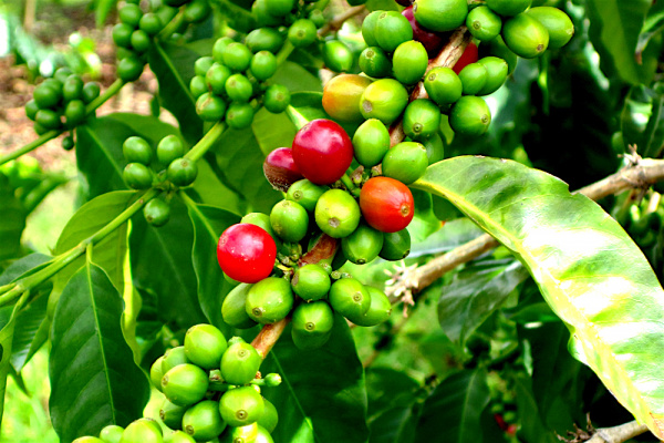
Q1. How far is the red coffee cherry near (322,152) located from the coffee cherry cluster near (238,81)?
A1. About 6.2cm.

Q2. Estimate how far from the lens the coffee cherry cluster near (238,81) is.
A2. About 29.0cm.

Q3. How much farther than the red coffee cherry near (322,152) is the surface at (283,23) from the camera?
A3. About 6.4cm.

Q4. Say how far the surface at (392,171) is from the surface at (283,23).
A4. About 8.5cm.

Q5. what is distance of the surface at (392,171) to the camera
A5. About 24.3cm.

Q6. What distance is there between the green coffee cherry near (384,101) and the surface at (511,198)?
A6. About 4.2cm.

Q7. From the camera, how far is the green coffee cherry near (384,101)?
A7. About 24.6cm.

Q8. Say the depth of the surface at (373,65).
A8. About 26.0cm.

